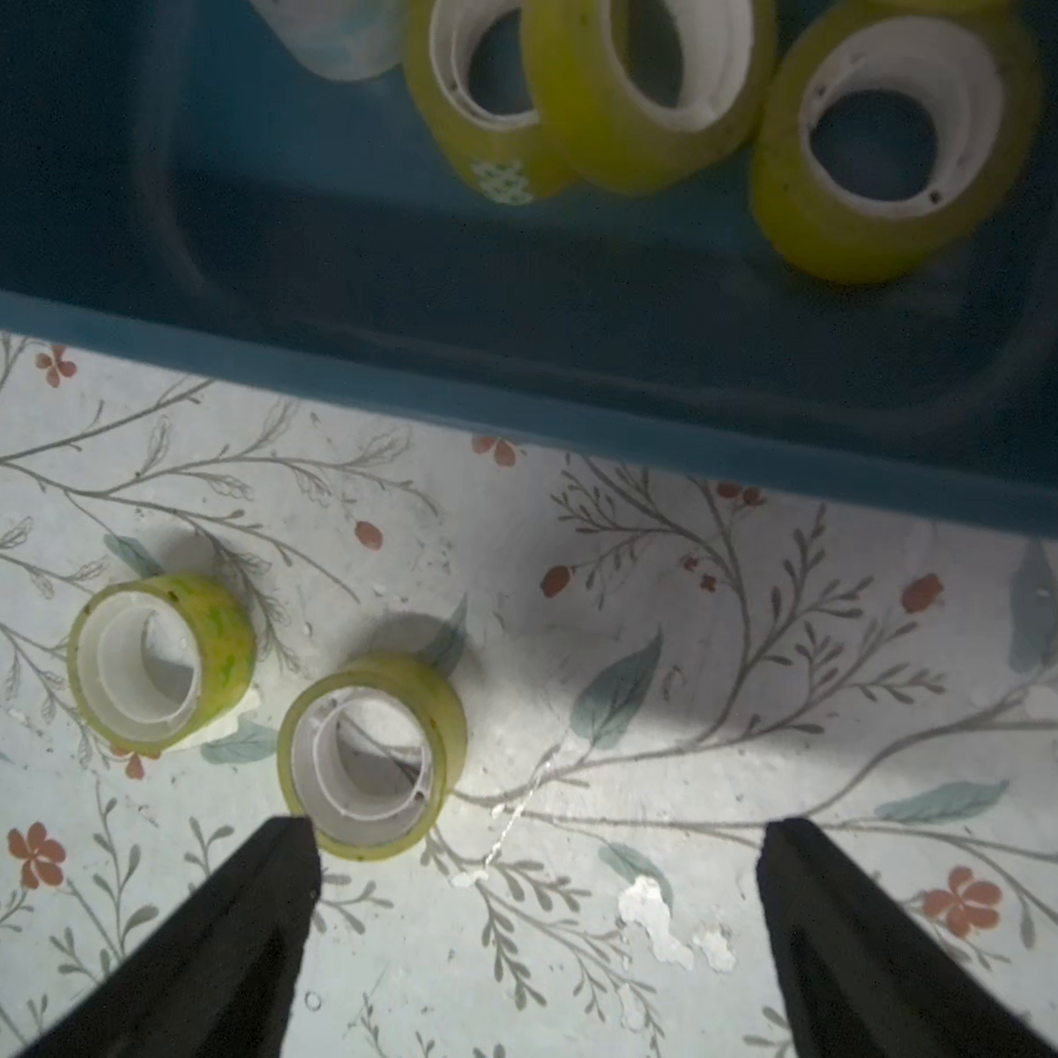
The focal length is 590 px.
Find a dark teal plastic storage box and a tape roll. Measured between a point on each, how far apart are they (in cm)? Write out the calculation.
Dark teal plastic storage box: pixel (93, 167), depth: about 14.1 cm
Tape roll: pixel (951, 60), depth: about 11.2 cm
Offset in the image plane: about 18.4 cm
Depth offset = 14.1 - 11.2 = 2.9 cm
Total distance = sqrt(offset in the image plane^2 + depth offset^2) = sqrt(18.4^2 + 2.9^2) = 18.6 cm
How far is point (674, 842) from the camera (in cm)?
14.5
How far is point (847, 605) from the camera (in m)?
0.138
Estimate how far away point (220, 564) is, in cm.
16.2
